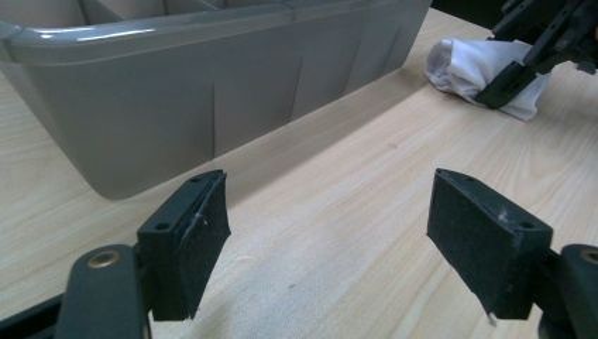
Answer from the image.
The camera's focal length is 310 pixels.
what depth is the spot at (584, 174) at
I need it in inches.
roughly 8.6 in
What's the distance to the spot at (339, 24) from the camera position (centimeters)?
roughly 17.5 cm
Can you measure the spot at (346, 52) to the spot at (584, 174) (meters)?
roughly 0.194 m
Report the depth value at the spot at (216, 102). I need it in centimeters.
roughly 14.4 cm
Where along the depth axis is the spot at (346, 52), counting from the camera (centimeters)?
roughly 20.2 cm
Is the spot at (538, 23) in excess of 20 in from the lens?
no
